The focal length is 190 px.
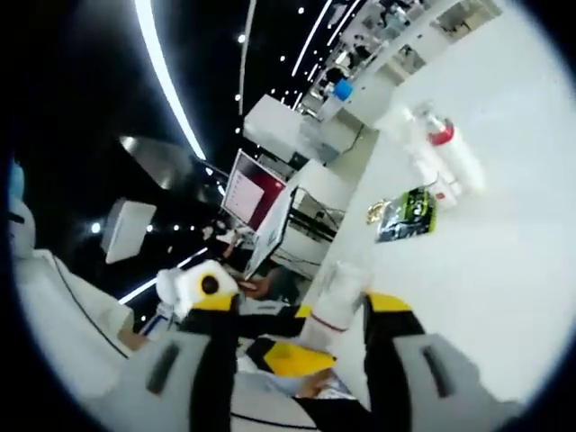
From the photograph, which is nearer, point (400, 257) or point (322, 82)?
point (400, 257)

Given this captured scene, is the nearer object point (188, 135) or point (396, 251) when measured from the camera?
point (396, 251)

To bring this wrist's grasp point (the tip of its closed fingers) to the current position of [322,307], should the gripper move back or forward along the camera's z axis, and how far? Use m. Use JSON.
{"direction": "back", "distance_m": 0.023}

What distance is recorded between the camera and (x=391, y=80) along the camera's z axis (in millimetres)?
2056

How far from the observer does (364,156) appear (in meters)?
2.960

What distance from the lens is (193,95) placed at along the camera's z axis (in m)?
2.406

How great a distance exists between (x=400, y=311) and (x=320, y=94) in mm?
5786

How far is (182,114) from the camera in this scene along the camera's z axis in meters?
2.090

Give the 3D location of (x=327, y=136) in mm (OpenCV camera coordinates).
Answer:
(586, -1607, 3805)

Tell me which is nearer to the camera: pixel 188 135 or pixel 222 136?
pixel 188 135

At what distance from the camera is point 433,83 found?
43.2 cm

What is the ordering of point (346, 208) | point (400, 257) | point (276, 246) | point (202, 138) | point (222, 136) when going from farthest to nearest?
point (222, 136) → point (202, 138) → point (346, 208) → point (276, 246) → point (400, 257)

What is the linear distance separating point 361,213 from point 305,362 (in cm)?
48.1

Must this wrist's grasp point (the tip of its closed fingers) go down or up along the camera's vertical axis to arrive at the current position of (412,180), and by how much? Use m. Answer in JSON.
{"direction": "up", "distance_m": 0.127}

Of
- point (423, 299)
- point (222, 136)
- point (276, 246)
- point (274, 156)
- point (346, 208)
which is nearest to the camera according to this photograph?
point (423, 299)

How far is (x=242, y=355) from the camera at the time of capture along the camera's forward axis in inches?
4.45

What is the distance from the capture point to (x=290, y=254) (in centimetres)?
199.5

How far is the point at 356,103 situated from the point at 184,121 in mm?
2719

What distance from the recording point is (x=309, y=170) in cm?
220.4

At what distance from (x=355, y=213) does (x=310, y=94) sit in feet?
17.671

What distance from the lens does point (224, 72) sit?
263.6 centimetres

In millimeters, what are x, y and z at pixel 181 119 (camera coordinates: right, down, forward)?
(-1750, -1359, 2143)

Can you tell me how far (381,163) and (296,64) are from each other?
5.750 meters

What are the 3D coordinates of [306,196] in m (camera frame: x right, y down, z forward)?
(0.078, -0.171, 2.207)

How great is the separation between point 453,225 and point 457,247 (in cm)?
4.1

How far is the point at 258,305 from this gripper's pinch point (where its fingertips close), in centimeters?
10.1

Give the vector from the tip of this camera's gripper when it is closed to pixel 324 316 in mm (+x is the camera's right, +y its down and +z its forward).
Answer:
(4, 10, -25)
